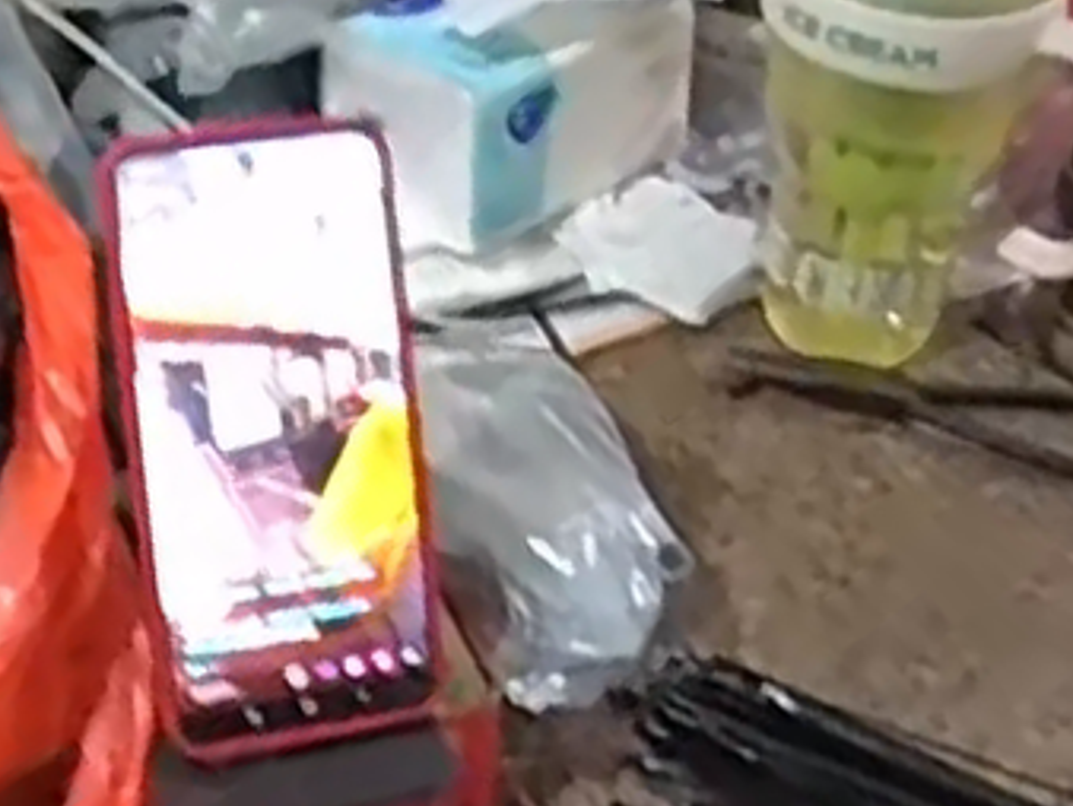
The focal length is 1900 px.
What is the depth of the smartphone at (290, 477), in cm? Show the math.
Edges: (233, 125), (305, 746)
Actual size across the view: about 16.6 cm
Size in the image = sqrt((305 - 233)^2 + (746 - 125)^2) = 625 px
Depth = focal length * actual size / size in the image = 1900 * 16.6 / 625 = 50.5 cm
